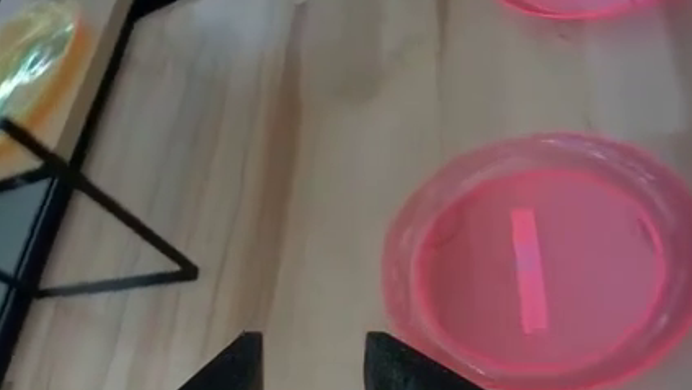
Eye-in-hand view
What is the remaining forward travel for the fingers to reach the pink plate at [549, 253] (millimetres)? ~178 millimetres
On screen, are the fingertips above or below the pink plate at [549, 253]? below
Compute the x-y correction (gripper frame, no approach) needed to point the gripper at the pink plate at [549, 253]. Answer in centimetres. 14.0 centimetres right, 3.5 centimetres down
